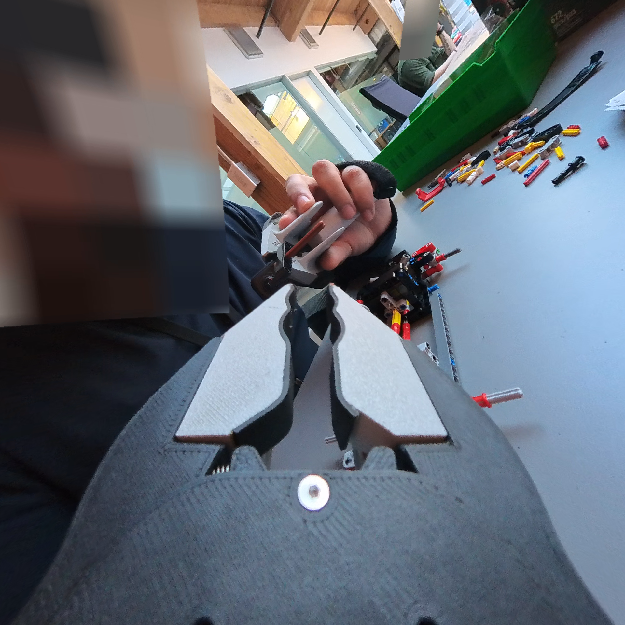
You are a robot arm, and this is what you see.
Which sits in front relative to the camera, the long grey beam at (446, 338) or the green bin at (473, 111)? Use a full sentence.
Answer:
Between the long grey beam at (446, 338) and the green bin at (473, 111), the lens is nearest to the long grey beam.
What's the spatial distance between the long grey beam at (446, 338) and the green bin at (473, 111)? Use a full sentence.
Answer:
The green bin at (473, 111) lies at a distance from the long grey beam at (446, 338) of about 454 millimeters.
In this picture, how far from the camera is the black-framed assembly at (406, 287)? Use a full sentence.
Answer:
Seen from the camera, the black-framed assembly at (406, 287) lies at a depth of 236 millimeters.
Estimate depth: the red-and-grey axle pin at (497, 397). Use a full sentence.
Answer:
From the lens, the red-and-grey axle pin at (497, 397) is about 130 millimeters away.
In three-dimensional space, how far apart are the red-and-grey axle pin at (497, 397) and the black-framed assembly at (406, 287)? Use a full sentence.
Answer:
The direct distance between the red-and-grey axle pin at (497, 397) and the black-framed assembly at (406, 287) works out to 125 millimeters.
Can you estimate how far pixel (395, 450) is from pixel (495, 215)? Use a full sentence.
Answer:
Going straight from pixel (495, 215) to pixel (395, 450) covers 295 millimeters.
So is pixel (507, 361) further from the camera than 92 millimeters, would you say?
Answer:
yes
What's the length of the vector from pixel (226, 509) to pixel (262, 159)? Use a full sentence.
Answer:
Pixel (226, 509) and pixel (262, 159) are 1148 millimeters apart.
